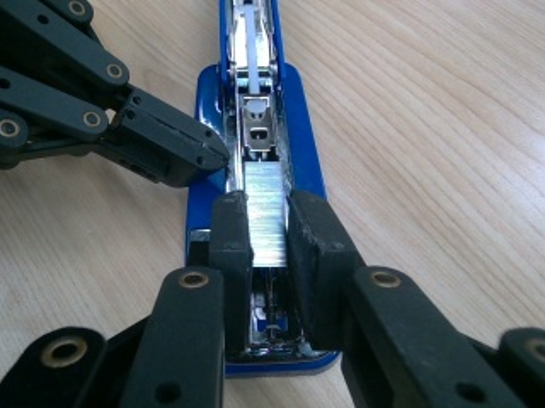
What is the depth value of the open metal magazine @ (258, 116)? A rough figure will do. It's 134mm away.
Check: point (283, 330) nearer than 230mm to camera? yep
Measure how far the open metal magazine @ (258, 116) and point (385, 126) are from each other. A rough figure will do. Approximately 74mm.
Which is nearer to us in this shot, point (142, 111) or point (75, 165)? It looks like point (142, 111) is nearer.
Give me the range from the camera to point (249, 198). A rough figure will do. Looks like 98mm.
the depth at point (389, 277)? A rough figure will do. The depth is 71mm.
